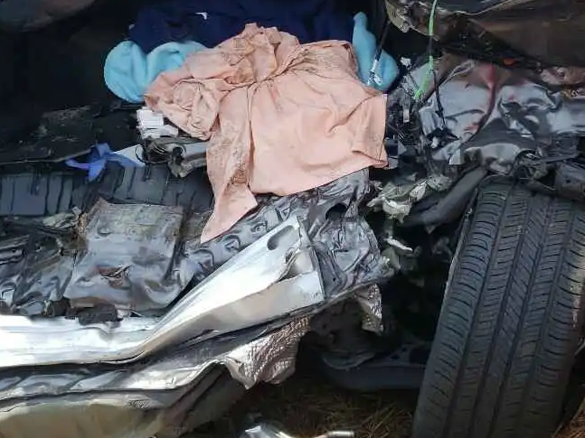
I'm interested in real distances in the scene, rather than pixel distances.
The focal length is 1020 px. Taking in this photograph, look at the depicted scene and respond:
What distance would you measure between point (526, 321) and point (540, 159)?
0.40 metres

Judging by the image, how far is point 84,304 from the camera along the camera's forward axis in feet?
8.54

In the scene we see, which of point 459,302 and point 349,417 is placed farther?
point 349,417

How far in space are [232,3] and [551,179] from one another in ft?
4.71

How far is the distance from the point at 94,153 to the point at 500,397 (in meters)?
1.50

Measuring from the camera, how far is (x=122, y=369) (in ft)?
8.19

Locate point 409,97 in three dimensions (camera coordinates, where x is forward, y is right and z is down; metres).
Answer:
(2.81, 0.32, -0.34)

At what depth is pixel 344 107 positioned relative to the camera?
2.89 metres

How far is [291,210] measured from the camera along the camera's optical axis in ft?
8.92

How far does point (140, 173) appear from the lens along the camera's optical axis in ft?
9.93

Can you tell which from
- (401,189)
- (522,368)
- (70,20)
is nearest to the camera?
(522,368)

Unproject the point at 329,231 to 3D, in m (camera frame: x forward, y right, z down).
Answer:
(2.60, 0.09, 0.03)

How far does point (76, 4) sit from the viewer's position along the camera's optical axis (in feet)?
10.1

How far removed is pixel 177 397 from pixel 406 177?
0.82m

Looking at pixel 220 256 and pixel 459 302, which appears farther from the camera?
pixel 220 256

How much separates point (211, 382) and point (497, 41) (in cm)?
106

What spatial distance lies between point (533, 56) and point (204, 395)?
1.12m

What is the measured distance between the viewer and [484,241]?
2297mm

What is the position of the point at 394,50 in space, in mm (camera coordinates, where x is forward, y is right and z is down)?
(3052, 309, -512)

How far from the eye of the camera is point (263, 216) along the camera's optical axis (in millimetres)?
2749

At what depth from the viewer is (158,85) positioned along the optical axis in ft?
10.3

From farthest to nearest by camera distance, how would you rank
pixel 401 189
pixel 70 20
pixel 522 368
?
pixel 70 20
pixel 401 189
pixel 522 368

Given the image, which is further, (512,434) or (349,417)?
(349,417)
